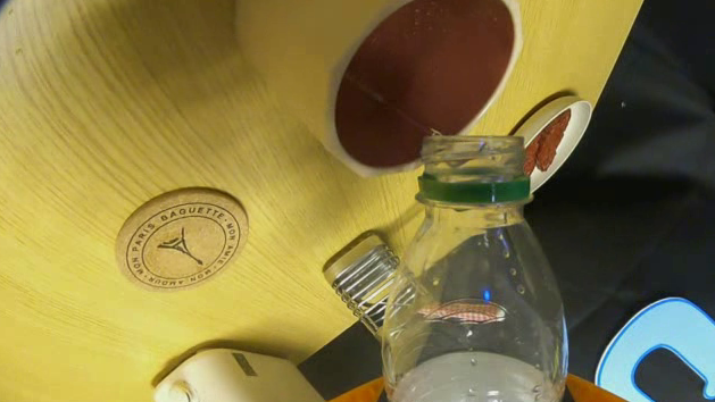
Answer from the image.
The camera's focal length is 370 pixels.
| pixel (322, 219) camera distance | 340mm |
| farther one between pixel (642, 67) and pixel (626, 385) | pixel (642, 67) |
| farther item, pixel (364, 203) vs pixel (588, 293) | pixel (588, 293) |
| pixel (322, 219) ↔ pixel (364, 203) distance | 49mm |
